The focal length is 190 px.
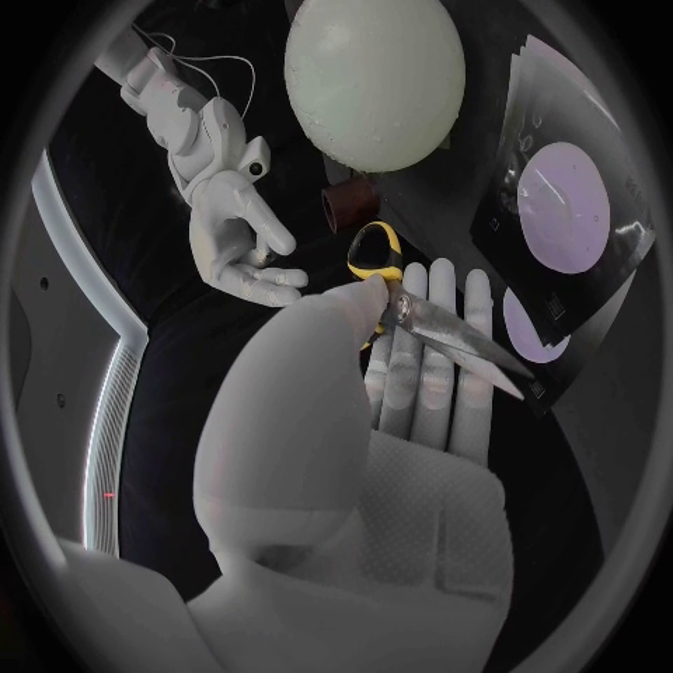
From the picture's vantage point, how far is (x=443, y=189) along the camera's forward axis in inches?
7.86

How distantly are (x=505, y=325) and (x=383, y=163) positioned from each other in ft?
0.65

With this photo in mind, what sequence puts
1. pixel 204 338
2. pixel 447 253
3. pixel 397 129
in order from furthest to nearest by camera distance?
1. pixel 204 338
2. pixel 447 253
3. pixel 397 129

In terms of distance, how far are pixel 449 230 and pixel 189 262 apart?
1353mm

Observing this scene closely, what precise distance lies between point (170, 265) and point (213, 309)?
0.47 m

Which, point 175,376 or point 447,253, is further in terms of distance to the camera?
point 175,376

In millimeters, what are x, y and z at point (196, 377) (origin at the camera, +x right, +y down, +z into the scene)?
(-627, 142, 703)

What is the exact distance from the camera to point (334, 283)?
30.32 inches

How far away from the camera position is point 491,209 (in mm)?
140

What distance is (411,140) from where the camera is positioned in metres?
0.11

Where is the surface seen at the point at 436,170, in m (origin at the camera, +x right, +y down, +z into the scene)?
(0.129, -0.176, 0.194)

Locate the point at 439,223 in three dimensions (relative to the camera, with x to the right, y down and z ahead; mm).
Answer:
(146, -132, 234)

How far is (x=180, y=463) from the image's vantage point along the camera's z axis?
0.51 m

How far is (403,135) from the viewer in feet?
0.35

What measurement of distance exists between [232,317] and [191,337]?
11.41 inches

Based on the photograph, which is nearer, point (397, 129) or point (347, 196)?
point (397, 129)

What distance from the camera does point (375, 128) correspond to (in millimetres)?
106

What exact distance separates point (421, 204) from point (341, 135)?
187 mm

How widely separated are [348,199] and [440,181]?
19.3 cm

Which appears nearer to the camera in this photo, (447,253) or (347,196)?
(447,253)

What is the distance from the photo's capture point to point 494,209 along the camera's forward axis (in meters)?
0.14

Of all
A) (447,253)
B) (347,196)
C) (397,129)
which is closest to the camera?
(397,129)

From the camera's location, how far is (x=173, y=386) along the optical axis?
0.71m
